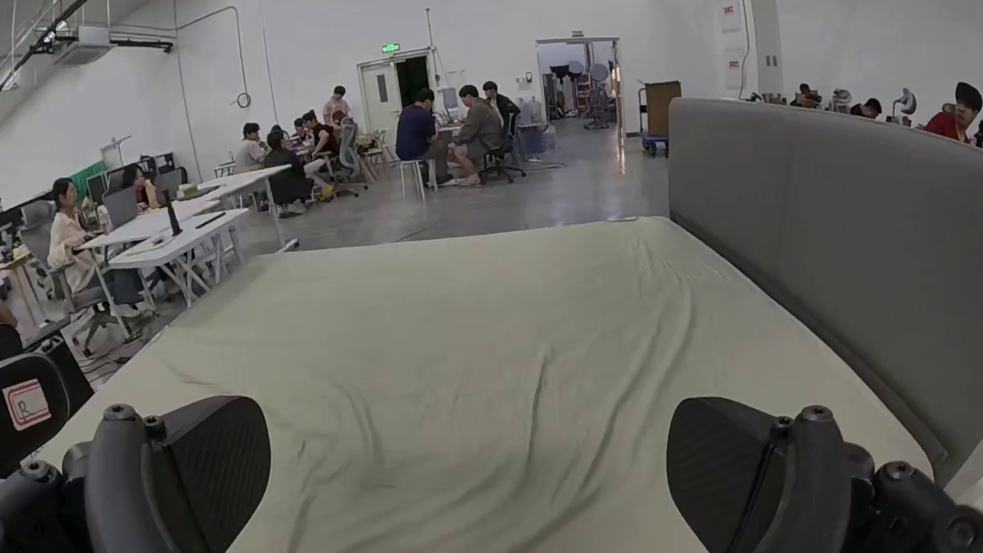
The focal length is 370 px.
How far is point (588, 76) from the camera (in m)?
6.900
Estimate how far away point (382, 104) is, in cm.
688.7
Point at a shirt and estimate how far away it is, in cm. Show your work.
Position in the image: (416, 126)
Edge pixels: (413, 159), (418, 105)
Apparent size = √((418 − 413)² + (159 − 105)²) = 54 px
Real size ≈ 61.9 cm
Depth = focal length × real size ÷ apparent size = 370 × 61.9 ÷ 54 = 424.1 cm
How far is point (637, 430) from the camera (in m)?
0.543
